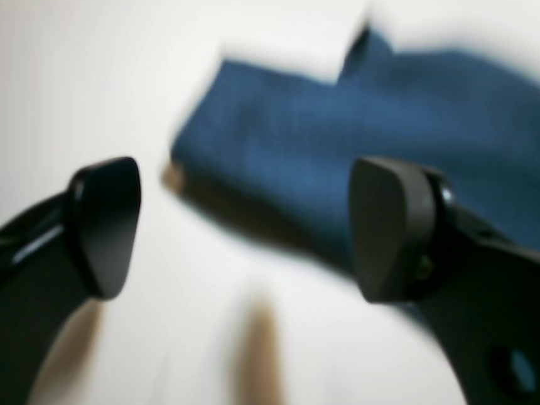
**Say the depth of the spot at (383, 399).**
Maybe 6.5 in.

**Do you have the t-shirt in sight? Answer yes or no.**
yes

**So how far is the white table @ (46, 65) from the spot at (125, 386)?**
7.6 in or so.

